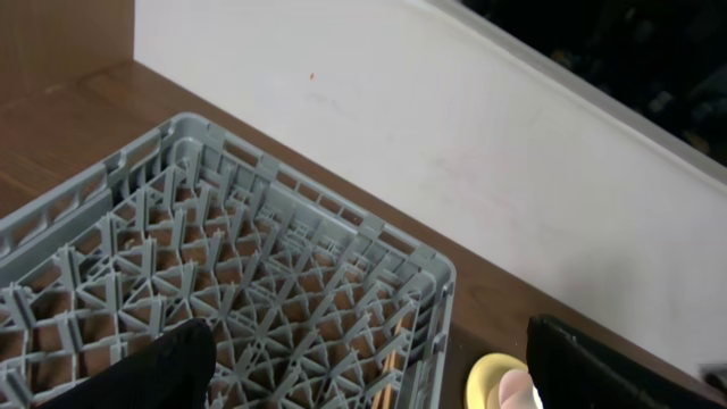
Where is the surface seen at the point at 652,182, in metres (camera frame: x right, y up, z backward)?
(0.469, 0.037, -0.597)

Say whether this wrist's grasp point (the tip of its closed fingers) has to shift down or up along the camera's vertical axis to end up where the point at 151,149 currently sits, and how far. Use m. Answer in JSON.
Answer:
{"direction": "up", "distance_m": 0.113}

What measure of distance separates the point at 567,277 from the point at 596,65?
0.408 metres

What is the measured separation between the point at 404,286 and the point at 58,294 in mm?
457

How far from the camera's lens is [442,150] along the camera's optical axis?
2.189 ft

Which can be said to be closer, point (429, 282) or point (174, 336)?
point (174, 336)

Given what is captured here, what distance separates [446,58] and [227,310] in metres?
0.487

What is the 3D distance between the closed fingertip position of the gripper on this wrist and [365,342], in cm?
46.4

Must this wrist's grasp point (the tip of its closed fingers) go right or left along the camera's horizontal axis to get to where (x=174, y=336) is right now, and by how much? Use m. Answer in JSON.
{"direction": "left", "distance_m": 0.039}

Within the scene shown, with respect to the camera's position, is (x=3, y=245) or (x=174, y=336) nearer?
(x=174, y=336)

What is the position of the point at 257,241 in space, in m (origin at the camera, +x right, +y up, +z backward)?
(-0.166, -0.056, -0.564)

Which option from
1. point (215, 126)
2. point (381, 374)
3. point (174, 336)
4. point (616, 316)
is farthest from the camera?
point (616, 316)

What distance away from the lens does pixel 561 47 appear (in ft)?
1.952

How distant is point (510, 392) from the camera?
20.52 inches

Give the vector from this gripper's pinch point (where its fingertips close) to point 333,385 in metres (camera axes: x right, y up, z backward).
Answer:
(-0.040, -0.195, -0.370)

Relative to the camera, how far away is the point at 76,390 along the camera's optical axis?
0.184 ft

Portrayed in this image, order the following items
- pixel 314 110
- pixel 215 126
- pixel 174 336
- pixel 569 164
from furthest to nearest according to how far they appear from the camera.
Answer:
1. pixel 314 110
2. pixel 569 164
3. pixel 215 126
4. pixel 174 336

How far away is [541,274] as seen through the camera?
76.2 centimetres

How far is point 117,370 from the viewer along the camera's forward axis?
62 millimetres

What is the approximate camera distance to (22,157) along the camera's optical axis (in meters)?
0.517

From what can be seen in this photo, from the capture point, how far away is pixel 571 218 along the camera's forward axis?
26.48 inches

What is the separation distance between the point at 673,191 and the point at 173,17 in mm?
913

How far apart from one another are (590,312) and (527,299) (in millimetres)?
156

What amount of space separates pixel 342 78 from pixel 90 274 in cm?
46.7

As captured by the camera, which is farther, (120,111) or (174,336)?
(120,111)

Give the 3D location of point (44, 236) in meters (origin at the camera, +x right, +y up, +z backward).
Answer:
(-0.360, -0.036, -0.409)

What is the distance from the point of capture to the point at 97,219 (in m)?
0.477
